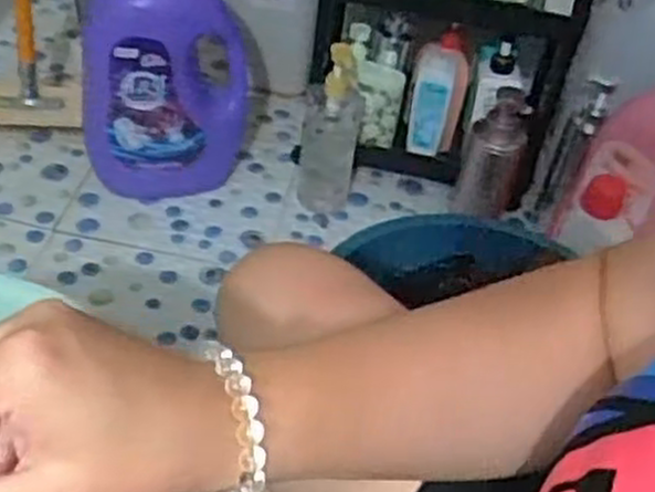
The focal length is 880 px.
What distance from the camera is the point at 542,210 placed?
1.30 m

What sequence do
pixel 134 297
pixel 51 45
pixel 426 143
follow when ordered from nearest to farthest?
pixel 134 297 → pixel 426 143 → pixel 51 45

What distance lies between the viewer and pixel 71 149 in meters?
1.34

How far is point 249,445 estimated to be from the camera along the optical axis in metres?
0.29

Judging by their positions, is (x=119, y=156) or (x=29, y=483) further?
(x=119, y=156)

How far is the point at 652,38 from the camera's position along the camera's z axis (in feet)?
4.25

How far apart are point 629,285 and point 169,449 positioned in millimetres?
193

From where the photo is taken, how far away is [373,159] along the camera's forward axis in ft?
4.51

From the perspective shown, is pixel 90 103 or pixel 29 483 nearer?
pixel 29 483

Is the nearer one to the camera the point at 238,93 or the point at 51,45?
the point at 238,93

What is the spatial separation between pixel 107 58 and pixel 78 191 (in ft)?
0.84

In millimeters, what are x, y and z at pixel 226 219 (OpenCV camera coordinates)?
(-146, -38, 1276)

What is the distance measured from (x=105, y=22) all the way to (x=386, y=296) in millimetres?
685

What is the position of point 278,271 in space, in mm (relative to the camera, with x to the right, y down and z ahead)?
(-32, 17, 572)

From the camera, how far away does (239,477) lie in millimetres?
294

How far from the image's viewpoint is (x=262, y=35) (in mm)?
1440

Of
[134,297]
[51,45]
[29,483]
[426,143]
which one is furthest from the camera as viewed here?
[51,45]

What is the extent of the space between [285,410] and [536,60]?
1.01 metres

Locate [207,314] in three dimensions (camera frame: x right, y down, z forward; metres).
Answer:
(-0.156, 0.089, 1.136)

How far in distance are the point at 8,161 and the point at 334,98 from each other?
0.50 meters

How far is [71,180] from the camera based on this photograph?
1.30 meters

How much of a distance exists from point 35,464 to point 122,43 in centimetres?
90.6

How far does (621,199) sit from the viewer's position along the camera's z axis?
1.03 meters
